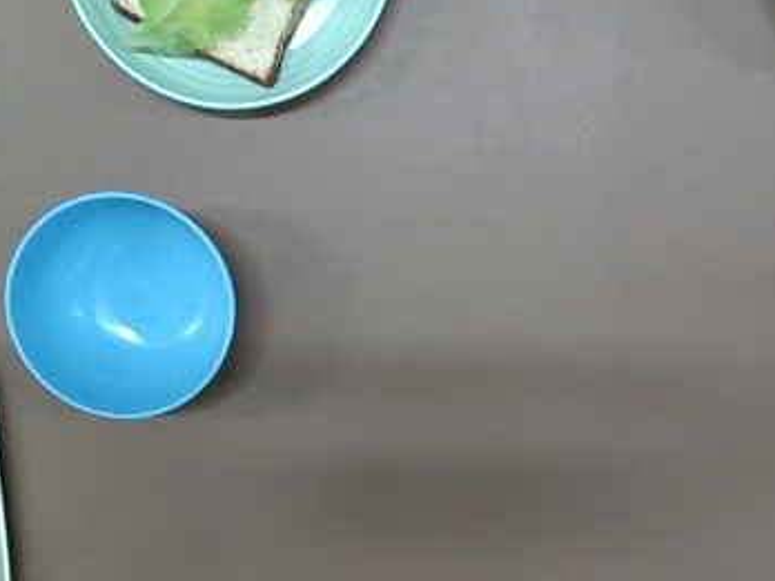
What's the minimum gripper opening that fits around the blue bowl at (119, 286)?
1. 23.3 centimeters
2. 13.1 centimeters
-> 2
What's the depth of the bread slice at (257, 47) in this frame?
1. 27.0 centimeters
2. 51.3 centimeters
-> 2
